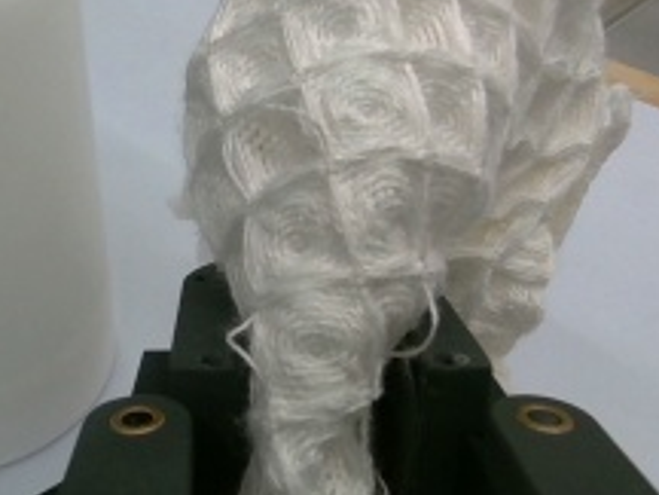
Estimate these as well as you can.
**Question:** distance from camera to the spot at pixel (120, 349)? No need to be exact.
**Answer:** Close to 8 in.

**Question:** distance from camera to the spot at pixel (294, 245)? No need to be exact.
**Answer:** Close to 3 in.

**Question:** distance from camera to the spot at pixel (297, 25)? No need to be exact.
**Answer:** Close to 3 in.

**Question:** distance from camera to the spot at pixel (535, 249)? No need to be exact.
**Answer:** Close to 4 in.

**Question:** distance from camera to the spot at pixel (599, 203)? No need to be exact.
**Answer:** Close to 12 in.

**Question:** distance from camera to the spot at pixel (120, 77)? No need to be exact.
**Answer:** Close to 13 in.

